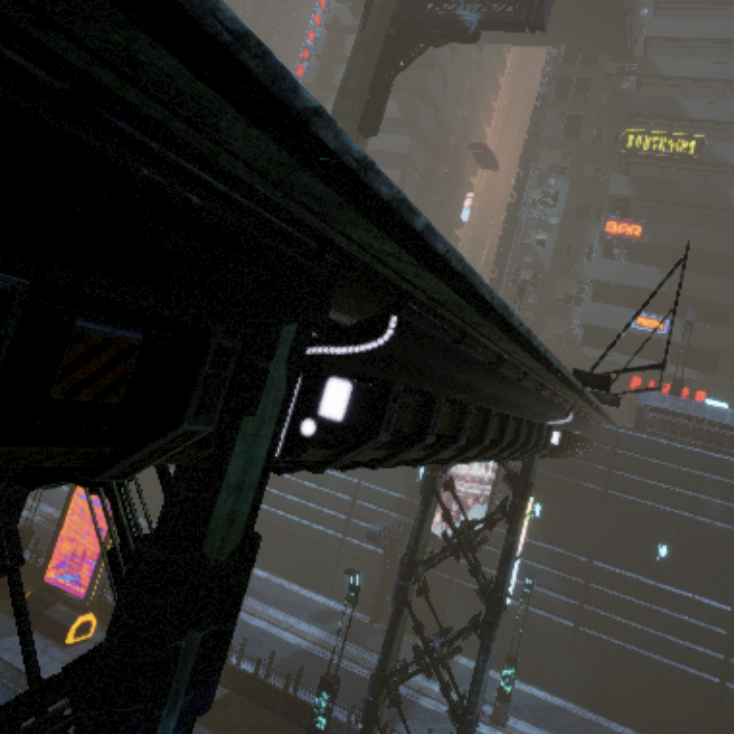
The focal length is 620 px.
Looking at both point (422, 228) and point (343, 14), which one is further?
point (343, 14)

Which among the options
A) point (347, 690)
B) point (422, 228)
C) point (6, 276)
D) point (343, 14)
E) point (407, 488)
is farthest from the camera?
point (343, 14)

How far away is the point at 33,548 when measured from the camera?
93.6 feet

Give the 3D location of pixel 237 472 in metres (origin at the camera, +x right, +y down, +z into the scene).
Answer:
(-0.93, 0.75, 4.85)

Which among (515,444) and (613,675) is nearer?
(515,444)

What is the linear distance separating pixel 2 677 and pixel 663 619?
24.2m

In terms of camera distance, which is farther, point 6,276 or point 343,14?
point 343,14

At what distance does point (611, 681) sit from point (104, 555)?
28646 millimetres

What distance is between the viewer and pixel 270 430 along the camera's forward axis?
5099 mm

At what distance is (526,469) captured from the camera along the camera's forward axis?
16724 mm

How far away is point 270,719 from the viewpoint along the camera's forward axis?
71.3ft

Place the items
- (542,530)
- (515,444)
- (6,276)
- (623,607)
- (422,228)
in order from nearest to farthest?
(6,276) → (422,228) → (515,444) → (623,607) → (542,530)

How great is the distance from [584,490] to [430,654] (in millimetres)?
14137

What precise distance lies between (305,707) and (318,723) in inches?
82.1

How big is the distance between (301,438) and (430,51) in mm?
50523

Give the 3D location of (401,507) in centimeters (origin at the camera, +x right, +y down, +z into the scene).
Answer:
(193, 689, 3222)

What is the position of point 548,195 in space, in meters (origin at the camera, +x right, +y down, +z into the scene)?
(13.15, -12.44, 42.21)

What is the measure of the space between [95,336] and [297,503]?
3262 centimetres

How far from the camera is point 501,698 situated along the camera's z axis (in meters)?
24.6

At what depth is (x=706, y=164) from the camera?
36644 mm

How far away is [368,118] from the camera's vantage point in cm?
2249

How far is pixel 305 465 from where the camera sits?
6.15m

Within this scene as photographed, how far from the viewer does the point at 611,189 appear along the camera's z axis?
38781 mm
